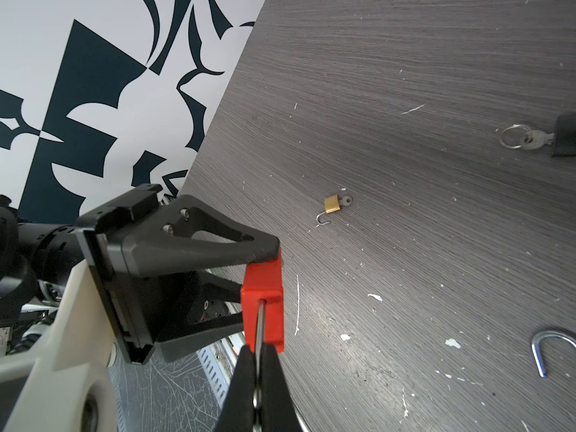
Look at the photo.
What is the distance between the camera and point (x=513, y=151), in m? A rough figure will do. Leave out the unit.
0.26

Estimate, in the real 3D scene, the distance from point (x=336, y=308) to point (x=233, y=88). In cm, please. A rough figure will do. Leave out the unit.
50

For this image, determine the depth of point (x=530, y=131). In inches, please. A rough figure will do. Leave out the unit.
10

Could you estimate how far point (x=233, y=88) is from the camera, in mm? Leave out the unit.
558

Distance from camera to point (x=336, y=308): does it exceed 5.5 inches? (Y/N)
Y

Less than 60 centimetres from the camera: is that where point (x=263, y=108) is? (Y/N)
Y

